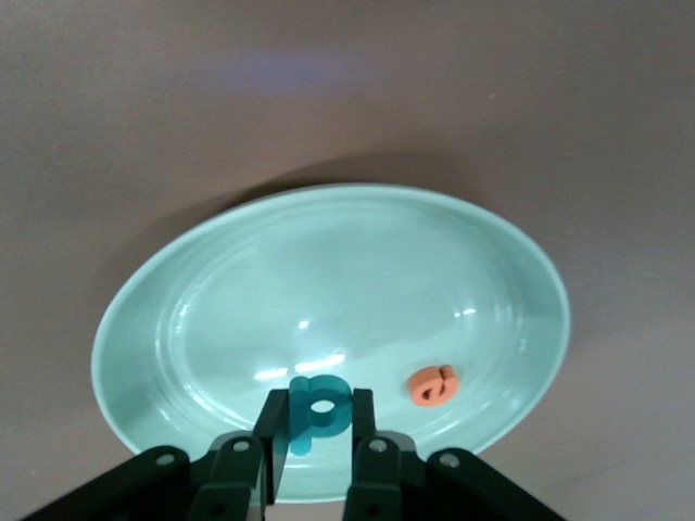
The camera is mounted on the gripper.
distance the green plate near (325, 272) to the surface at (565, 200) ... 101 millimeters
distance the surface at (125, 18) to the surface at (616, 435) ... 364 millimeters
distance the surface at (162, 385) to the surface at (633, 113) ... 219 millimeters
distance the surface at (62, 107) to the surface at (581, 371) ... 273 millimeters
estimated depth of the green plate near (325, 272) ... 169 millimeters
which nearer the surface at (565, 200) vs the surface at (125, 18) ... The surface at (125, 18)
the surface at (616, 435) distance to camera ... 296 millimeters
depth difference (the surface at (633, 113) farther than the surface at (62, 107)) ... 26 millimeters
